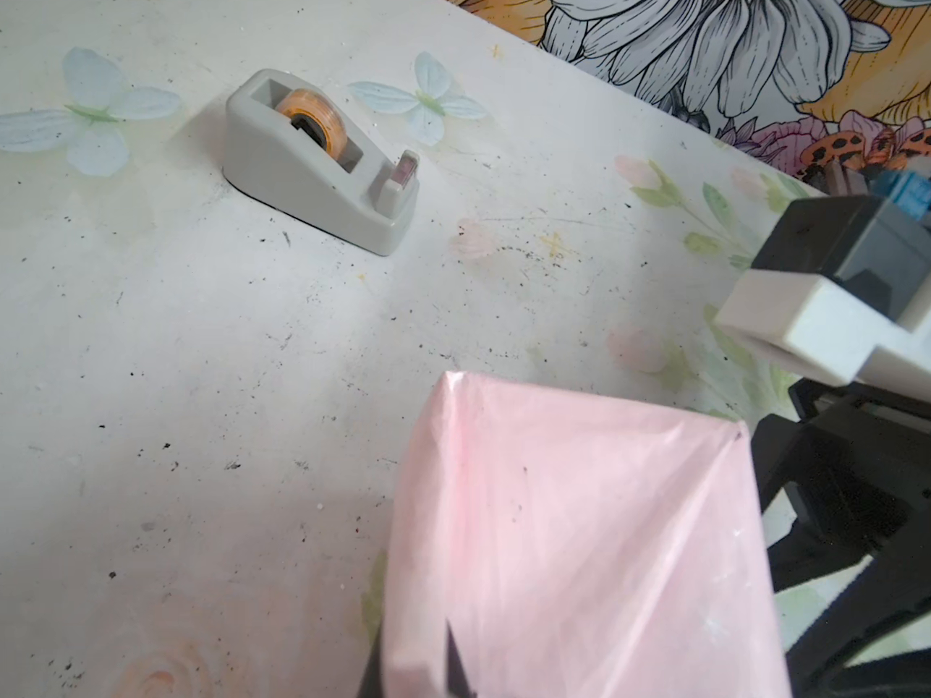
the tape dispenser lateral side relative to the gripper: left
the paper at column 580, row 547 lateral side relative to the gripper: right
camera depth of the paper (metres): 0.103
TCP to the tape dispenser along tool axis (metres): 0.232
